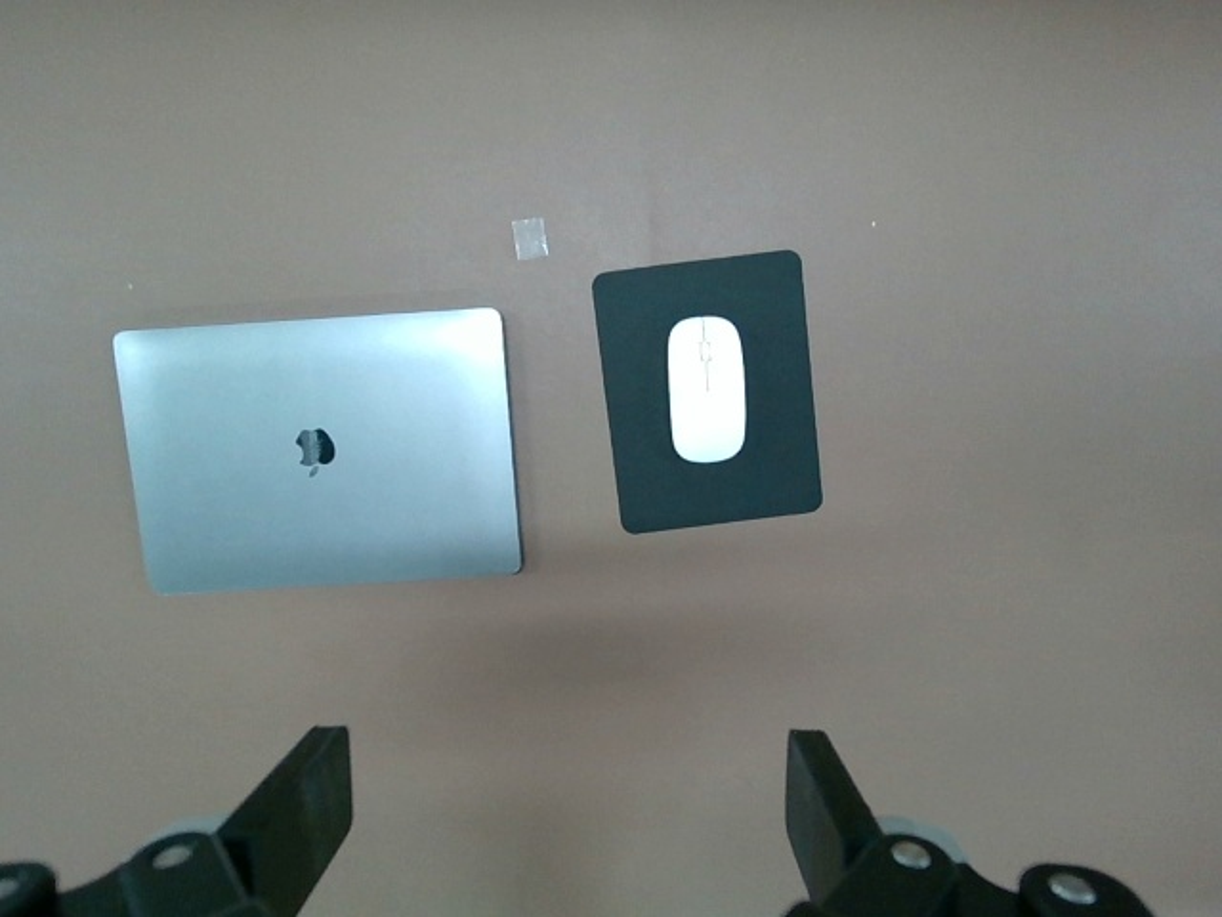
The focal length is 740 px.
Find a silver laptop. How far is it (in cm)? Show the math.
Location: (319, 449)
Edge pixels: (130, 465), (511, 440)
Size in pixels = sqrt((511 - 130)**2 + (465 - 440)**2) = 382 px
True size ~ 30.6 cm
Depth = focal length * true size / size in pixels = 740 * 30.6 / 382 = 59.3 cm
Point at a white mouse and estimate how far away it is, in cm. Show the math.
Location: (707, 344)
Edge pixels: (703, 318), (710, 461)
Size in pixels = sqrt((710 - 703)**2 + (461 - 318)**2) = 143 px
True size ~ 11.3 cm
Depth = focal length * true size / size in pixels = 740 * 11.3 / 143 = 58.5 cm
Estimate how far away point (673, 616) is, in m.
0.61
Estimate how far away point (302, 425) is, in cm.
58.0
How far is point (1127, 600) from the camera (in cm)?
61.1
